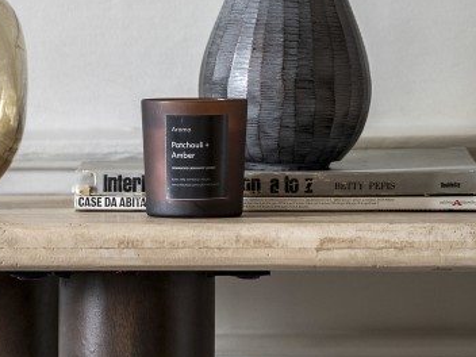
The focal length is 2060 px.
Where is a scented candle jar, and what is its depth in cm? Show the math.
Location: (194, 157)
Endpoints: (194, 215), (195, 99)
Span in pixels = sqrt((195 - 194)^2 + (215 - 99)^2) = 116 px
True span ≈ 9.0 cm
Distance = focal length * true span / span in pixels = 2060 * 9.0 / 116 = 159.8 cm
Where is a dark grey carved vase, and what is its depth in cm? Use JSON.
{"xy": [288, 18], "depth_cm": 176.1}
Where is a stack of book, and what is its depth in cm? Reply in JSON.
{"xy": [321, 188], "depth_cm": 169.4}
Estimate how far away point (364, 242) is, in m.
1.496
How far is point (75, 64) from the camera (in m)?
2.116
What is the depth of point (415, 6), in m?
2.106
